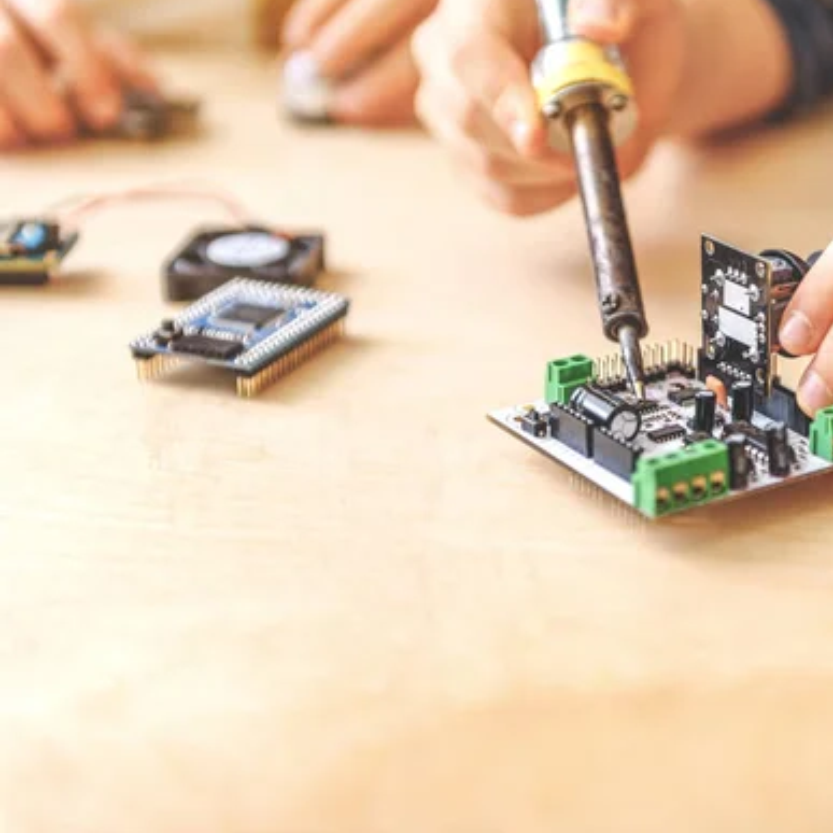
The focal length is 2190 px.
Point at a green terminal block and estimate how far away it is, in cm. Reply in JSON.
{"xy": [681, 478], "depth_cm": 40.7}
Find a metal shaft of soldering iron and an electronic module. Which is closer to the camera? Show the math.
Metal shaft of soldering iron: pixel (608, 235), depth ≈ 47.2 cm
Electronic module: pixel (700, 405), depth ≈ 42.8 cm
Depths: 42.8 < 47.2
Closer to the camera: electronic module
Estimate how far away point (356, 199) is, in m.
0.606
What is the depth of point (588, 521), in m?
0.420
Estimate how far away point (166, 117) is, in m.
0.675
